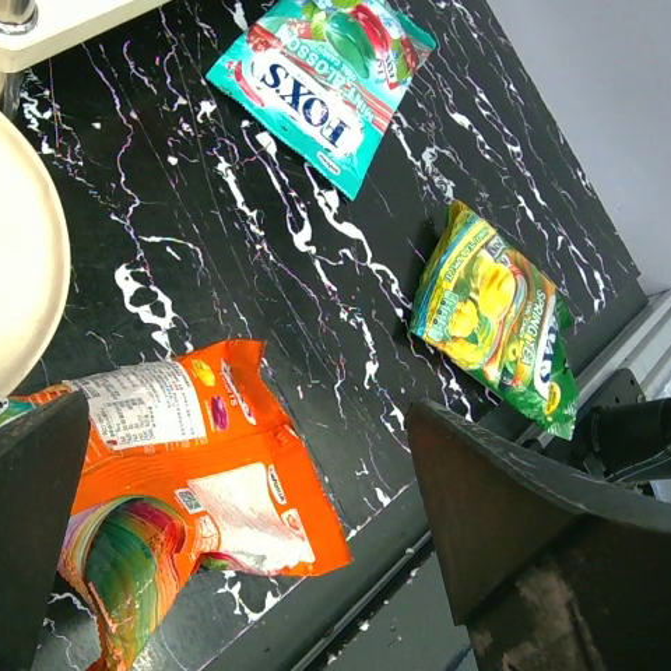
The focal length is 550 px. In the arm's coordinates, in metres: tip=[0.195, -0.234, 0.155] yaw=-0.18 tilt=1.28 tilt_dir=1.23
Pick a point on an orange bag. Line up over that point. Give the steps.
Orange bag: at (172, 475)
Spot straight below the gripper: (145, 457)
Error right in the picture ≈ 0.013 m
Error up in the picture ≈ -0.006 m
Picture right, in the arm's axes = (cos(yaw), sin(yaw)) = (cos(-0.18), sin(-0.18)) = (0.984, -0.179)
Picture up, in the arm's axes = (-sin(yaw), cos(yaw)) = (0.179, 0.984)
Move = error right * picture right + error up * picture up = 0.013 * (0.984, -0.179) + (-0.006) * (0.179, 0.984) = (0.012, -0.008) m
Target = tip + move = (0.195, -0.234) + (0.012, -0.008) = (0.207, -0.242) m
Distance to move = sqrt(0.012^2 + (-0.008)^2) = 0.014 m
Lined up before the move (within 0.02 m)? 0.014 < 0.02, so yes
